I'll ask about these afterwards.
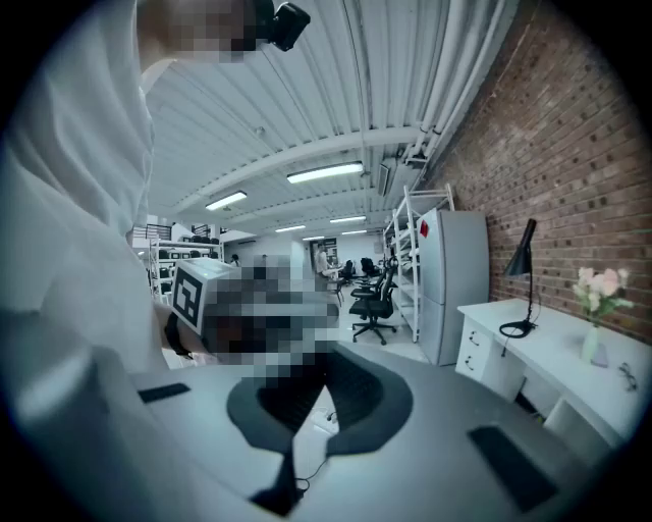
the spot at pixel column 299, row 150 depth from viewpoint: 2.01 meters.
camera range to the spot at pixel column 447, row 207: 1.76 meters.
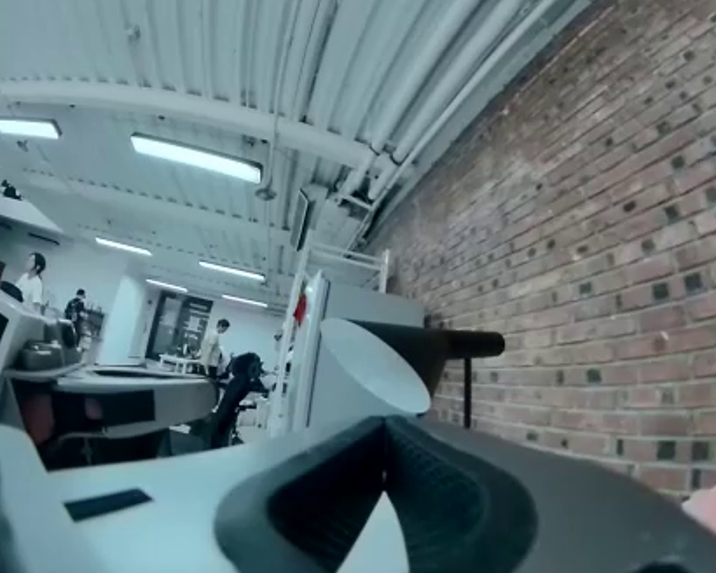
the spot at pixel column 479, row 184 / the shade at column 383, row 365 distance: 1.20 meters.
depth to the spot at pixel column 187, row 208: 3.38 meters.
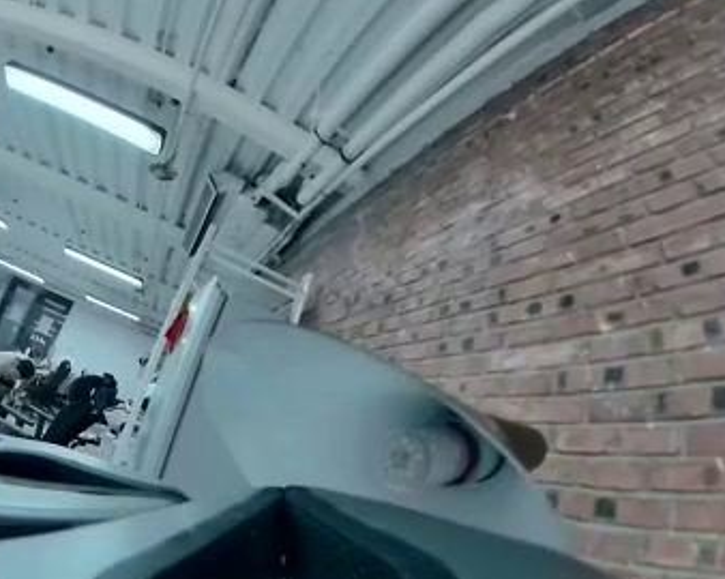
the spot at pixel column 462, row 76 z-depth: 1.17 meters.
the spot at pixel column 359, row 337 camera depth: 1.28 meters.
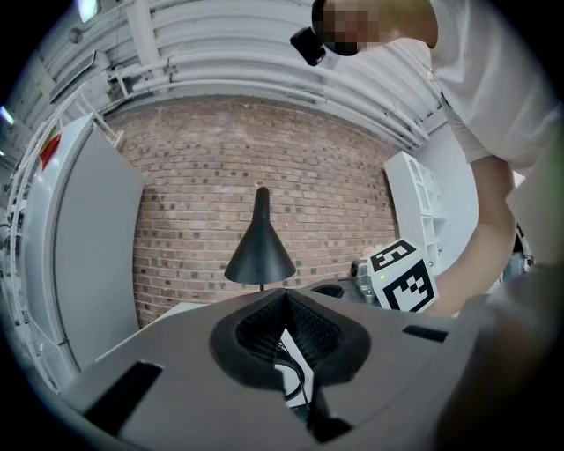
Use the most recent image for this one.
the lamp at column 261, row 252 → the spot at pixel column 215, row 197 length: 0.69 meters.
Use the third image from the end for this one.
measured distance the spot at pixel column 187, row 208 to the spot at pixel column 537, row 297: 4.14 meters.
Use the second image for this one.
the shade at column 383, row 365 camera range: 0.27 meters.
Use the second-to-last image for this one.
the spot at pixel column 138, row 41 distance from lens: 1.41 meters.
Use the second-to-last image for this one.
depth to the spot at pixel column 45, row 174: 2.36 meters.
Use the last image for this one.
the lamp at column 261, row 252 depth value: 0.23 meters.
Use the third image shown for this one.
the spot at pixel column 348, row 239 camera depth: 1.79 meters.
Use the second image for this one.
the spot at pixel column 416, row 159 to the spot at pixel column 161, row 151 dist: 2.11 meters.
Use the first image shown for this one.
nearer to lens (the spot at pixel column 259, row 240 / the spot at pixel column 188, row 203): The spot at pixel column 188, row 203.
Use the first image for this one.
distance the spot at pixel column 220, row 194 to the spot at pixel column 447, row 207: 4.40 meters.
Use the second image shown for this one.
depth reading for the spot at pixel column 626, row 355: 0.43 meters.
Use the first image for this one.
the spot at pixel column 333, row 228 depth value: 4.65 meters.
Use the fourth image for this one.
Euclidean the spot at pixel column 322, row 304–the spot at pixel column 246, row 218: 0.76 meters.
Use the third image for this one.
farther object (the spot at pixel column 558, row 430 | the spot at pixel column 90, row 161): The spot at pixel column 90, row 161.
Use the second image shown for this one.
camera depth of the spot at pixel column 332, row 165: 2.39 meters.
